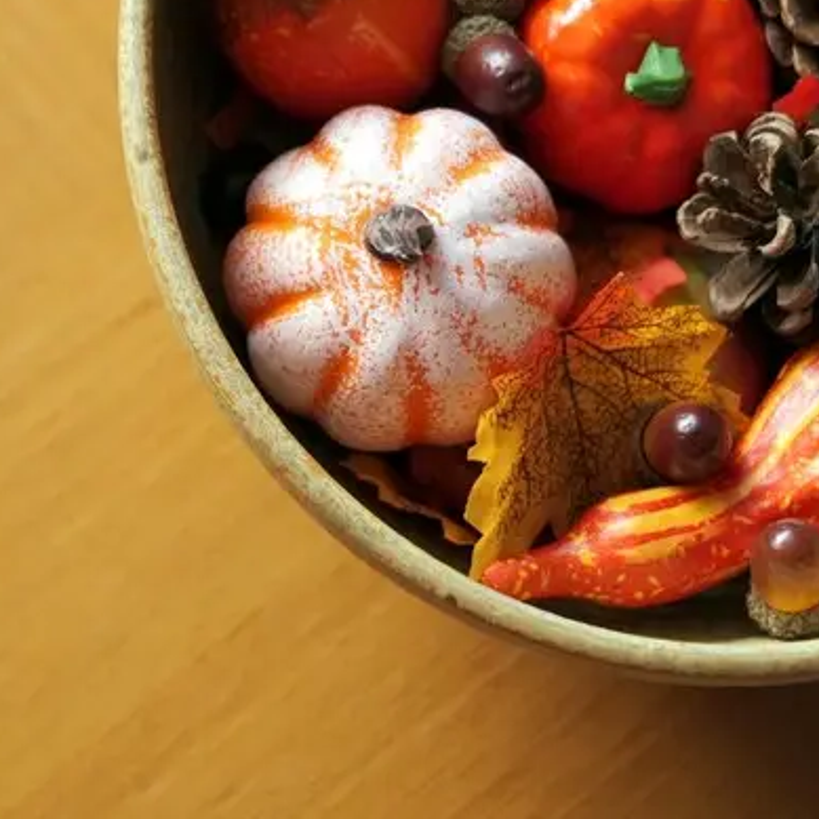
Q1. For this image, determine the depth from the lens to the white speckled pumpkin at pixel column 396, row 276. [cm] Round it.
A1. 58 cm

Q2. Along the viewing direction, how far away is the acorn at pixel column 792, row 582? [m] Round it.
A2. 0.57 m

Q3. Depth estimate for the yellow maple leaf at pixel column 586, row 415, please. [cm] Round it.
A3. 60 cm

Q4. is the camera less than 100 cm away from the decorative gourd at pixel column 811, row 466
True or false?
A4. True

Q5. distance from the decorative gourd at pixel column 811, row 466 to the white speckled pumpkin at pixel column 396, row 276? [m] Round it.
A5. 0.11 m

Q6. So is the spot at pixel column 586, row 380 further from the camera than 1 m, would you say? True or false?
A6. False

